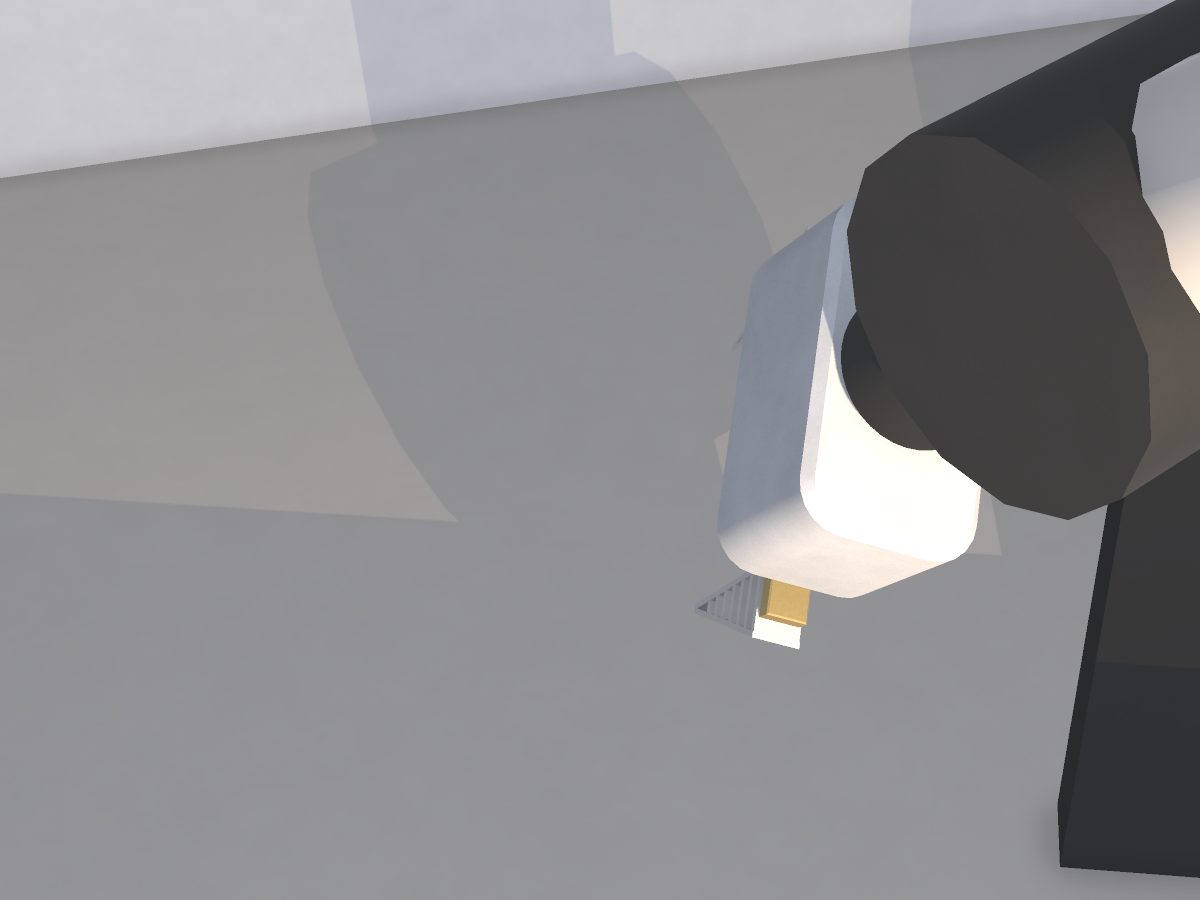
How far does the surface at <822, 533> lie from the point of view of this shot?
~0.64 metres.
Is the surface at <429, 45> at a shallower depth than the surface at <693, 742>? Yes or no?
No.
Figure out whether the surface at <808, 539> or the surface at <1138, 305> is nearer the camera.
The surface at <1138, 305>.
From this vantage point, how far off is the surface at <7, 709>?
~2.39 metres.
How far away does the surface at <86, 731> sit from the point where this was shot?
~2.37 metres.
